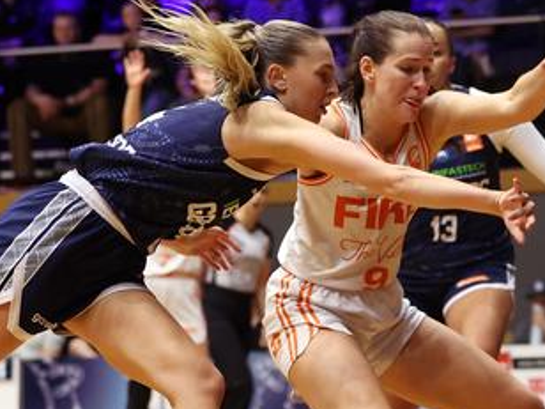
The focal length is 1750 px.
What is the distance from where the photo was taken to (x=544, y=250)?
42.6ft

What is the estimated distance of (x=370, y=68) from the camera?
4.80 metres

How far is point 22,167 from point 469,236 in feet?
24.4

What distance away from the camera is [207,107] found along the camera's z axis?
4.65 meters

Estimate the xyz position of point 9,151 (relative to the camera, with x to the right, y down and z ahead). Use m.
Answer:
(-2.02, -0.41, 13.46)

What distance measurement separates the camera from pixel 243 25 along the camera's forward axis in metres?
4.64

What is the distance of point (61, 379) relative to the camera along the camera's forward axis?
39.7 ft

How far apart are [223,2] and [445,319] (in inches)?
296

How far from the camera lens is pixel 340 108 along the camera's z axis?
4.89 metres

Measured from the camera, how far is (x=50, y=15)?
1428cm

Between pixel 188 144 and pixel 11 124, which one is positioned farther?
pixel 11 124

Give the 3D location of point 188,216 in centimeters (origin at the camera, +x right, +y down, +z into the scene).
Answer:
(-22, 3, 466)

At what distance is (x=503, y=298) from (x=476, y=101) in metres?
1.63

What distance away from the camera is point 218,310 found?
10500 millimetres

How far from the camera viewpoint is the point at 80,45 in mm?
13277

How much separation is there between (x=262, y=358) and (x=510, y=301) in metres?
5.58

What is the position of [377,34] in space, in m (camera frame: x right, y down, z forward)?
(0.29, -0.46, 4.75)

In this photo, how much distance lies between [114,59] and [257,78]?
850 centimetres

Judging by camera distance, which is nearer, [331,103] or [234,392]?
[331,103]

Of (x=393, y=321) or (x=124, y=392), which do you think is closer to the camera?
(x=393, y=321)

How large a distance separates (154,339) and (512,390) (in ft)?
3.35

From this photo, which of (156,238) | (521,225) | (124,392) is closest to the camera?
(521,225)

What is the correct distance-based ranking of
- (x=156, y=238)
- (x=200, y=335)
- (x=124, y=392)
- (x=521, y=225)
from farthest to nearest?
(x=124, y=392)
(x=200, y=335)
(x=156, y=238)
(x=521, y=225)
